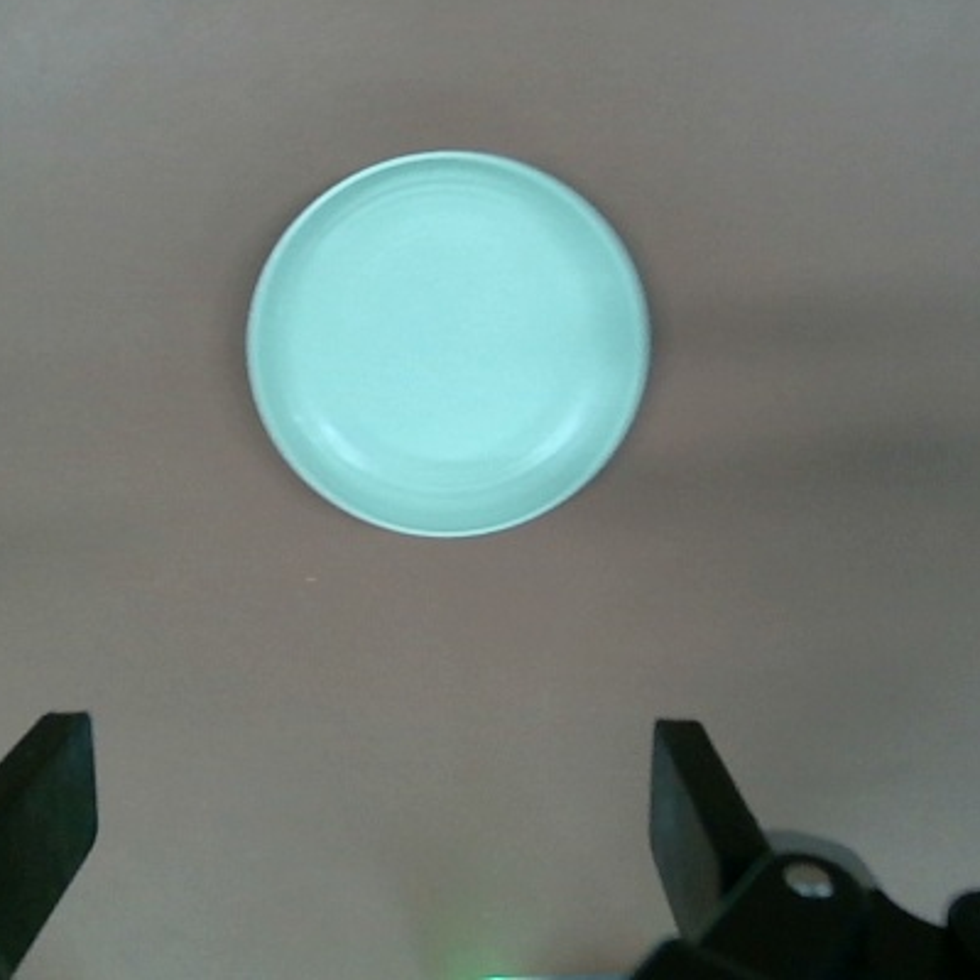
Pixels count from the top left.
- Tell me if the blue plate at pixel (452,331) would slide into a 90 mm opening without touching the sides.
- no
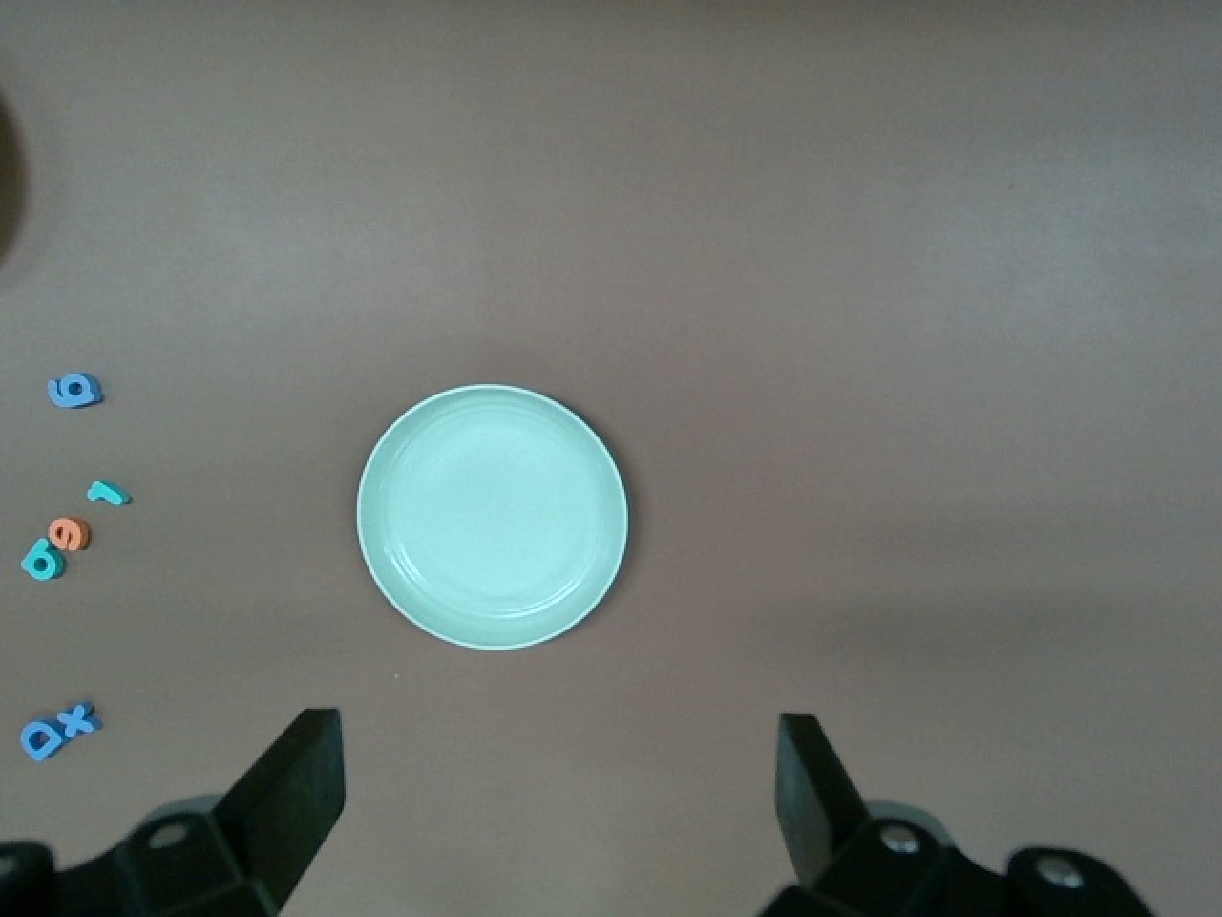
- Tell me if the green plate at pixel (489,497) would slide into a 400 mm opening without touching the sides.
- yes
